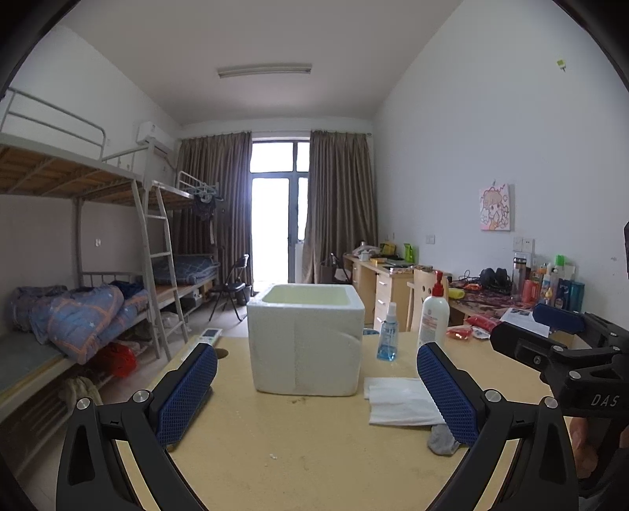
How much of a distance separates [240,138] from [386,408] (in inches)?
163.31

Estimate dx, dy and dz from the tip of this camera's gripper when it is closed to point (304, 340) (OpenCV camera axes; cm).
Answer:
(-1.8, 6.5, 22.3)

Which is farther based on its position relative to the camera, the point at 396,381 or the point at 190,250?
the point at 190,250

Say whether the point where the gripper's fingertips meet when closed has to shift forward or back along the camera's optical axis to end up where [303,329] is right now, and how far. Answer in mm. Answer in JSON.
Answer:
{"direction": "forward", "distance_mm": 220}

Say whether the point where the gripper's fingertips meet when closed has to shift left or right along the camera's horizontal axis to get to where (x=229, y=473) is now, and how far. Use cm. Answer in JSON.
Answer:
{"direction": "left", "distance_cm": 10.1}

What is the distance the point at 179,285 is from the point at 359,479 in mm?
2975

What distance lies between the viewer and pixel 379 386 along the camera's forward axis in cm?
37.4

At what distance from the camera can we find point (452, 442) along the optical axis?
21.8 cm

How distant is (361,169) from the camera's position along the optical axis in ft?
11.918

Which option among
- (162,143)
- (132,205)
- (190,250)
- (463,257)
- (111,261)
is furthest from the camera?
(190,250)

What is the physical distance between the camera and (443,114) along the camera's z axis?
1.610 meters

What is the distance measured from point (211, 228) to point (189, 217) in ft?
2.566

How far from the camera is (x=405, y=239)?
274.2 cm

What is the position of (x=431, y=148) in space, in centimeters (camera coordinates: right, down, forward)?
(111.4, -121.4, 193.8)

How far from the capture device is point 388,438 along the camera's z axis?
10.44 inches

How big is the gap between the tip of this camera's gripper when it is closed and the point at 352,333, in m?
0.235

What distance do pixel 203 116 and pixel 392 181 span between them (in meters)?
3.247

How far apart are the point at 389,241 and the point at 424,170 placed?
126.5cm

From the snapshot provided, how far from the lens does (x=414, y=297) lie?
1.400m

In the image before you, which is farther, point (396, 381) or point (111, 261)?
point (111, 261)

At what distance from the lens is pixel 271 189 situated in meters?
3.746

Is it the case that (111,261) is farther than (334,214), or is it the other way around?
(334,214)

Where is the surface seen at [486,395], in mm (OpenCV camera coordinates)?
(62, 44, 64)

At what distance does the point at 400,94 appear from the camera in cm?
233.9

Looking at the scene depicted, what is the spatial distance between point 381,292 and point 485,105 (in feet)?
5.777

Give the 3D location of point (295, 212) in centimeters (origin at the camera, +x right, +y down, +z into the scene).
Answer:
(-33.8, -98.7, 381.7)

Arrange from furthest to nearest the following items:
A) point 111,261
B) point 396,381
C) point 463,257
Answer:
point 111,261
point 463,257
point 396,381
